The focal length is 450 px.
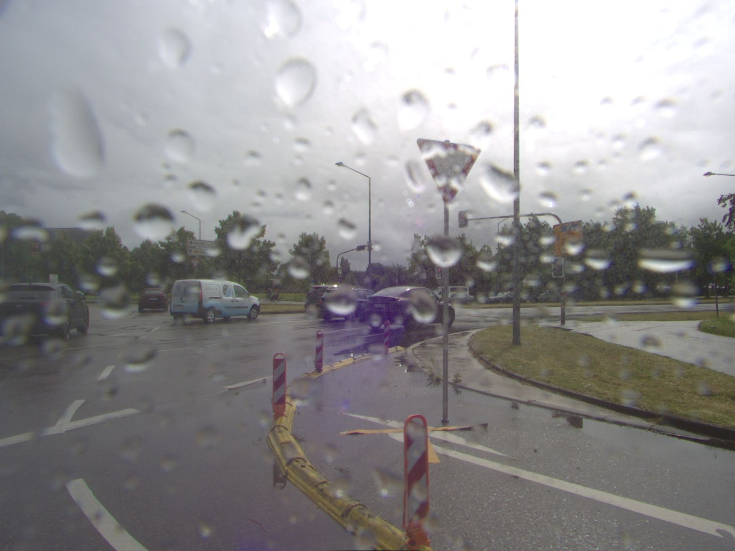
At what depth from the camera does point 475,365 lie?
9153mm

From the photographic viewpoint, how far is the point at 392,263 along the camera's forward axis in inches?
2245

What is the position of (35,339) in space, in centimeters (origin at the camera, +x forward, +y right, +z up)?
(1144, -828, -155)

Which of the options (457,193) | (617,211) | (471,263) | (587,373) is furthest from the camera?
(617,211)

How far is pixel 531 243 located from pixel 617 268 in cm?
2364

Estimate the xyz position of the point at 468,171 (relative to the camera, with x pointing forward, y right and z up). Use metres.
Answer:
(5.40, 1.22, 1.21)

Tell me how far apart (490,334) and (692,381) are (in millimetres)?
6973

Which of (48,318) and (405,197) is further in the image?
(48,318)

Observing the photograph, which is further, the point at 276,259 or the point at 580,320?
the point at 276,259

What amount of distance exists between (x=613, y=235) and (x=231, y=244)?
54252 millimetres

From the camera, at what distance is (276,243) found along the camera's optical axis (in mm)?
54156

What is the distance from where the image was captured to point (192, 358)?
9.70 m

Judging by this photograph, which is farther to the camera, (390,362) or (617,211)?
(617,211)

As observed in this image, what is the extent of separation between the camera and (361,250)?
44258 millimetres

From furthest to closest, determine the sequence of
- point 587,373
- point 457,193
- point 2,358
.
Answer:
1. point 2,358
2. point 587,373
3. point 457,193

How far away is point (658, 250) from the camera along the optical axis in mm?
60159

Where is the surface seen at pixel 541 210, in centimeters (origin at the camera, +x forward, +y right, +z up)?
(2201, 856, 308)

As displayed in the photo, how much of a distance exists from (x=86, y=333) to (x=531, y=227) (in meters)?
50.0

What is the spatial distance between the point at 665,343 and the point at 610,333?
139 inches

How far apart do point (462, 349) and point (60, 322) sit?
10.3 metres

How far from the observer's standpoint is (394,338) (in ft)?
35.6

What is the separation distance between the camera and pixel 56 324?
11.5 meters

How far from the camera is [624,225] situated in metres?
63.2
